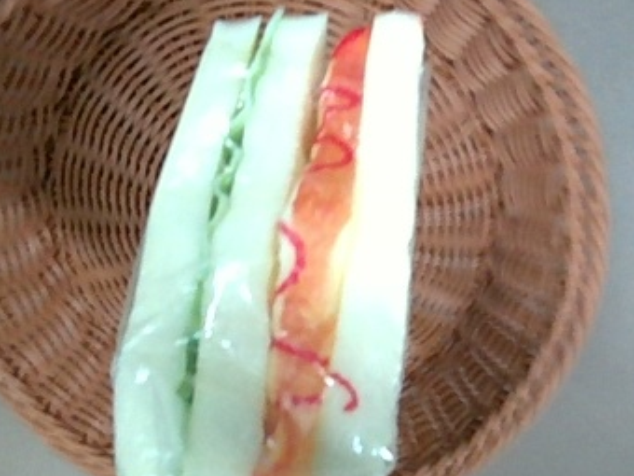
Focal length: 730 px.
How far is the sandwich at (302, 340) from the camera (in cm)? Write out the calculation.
Physical span ~ 5.1 cm
Edges: (122, 328), (403, 348)
Span in the image = sqrt((403 - 122)**2 + (348 - 328)**2) = 282 px
Depth = focal length * physical span / span in the image = 730 * 5.1 / 282 = 13.2 cm
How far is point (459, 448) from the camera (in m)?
0.33
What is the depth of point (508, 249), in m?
0.34
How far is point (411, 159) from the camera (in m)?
0.15
